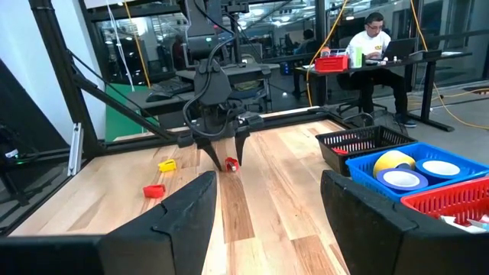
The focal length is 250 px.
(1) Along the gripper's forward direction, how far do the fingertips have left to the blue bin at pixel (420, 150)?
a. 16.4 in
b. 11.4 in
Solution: b
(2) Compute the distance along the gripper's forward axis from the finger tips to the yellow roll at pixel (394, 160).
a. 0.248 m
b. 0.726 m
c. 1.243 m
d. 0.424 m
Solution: a
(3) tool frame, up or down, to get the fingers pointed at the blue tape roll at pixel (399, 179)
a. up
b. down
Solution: b
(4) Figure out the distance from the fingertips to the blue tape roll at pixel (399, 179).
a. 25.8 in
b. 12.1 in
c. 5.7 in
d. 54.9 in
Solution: b
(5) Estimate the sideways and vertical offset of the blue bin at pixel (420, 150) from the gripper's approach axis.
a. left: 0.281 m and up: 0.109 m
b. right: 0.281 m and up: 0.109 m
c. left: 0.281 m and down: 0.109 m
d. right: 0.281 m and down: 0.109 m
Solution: d
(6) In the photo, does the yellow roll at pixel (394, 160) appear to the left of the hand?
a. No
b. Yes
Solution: a
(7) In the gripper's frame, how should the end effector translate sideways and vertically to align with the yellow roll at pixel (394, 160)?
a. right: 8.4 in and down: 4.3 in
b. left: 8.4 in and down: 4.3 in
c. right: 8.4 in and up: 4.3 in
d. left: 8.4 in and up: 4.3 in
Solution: a
